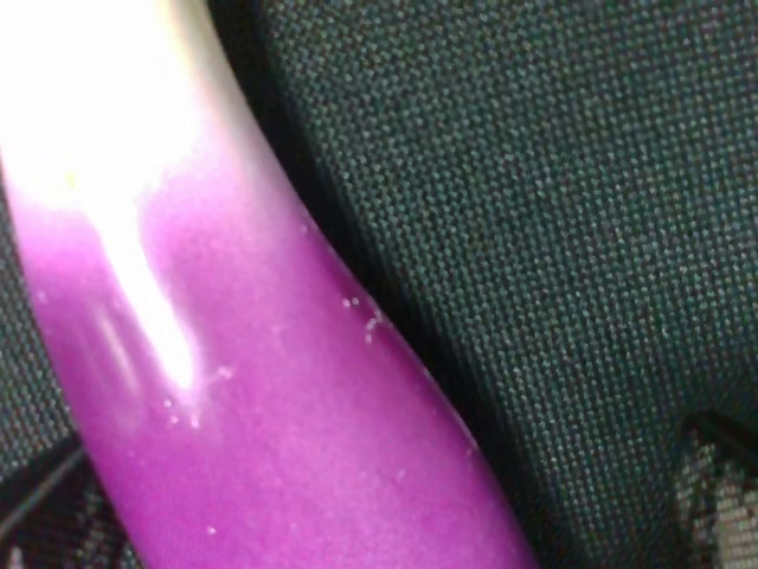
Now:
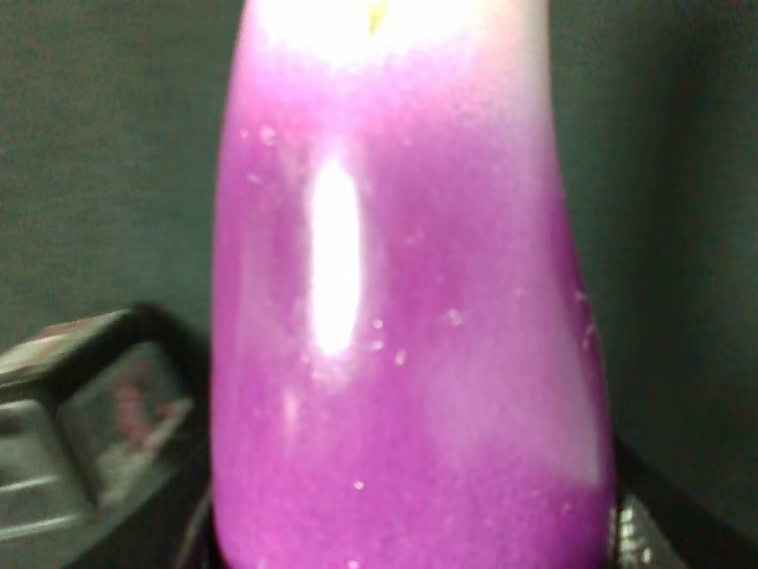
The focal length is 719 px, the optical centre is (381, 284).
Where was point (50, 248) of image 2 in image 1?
out of view
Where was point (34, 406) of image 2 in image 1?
out of view
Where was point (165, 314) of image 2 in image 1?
out of view
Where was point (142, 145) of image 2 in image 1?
out of view
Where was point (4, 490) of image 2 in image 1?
out of view
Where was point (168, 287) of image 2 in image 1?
out of view
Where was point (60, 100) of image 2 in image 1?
out of view
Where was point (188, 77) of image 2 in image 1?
out of view
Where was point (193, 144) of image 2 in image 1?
out of view
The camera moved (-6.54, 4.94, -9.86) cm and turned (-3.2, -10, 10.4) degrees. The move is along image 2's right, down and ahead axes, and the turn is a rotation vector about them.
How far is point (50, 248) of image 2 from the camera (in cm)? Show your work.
In image 1: out of view, so can't triangulate
Depth ~ 25.1 cm
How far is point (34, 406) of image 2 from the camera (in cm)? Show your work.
In image 1: out of view, so can't triangulate
Depth ~ 18.6 cm
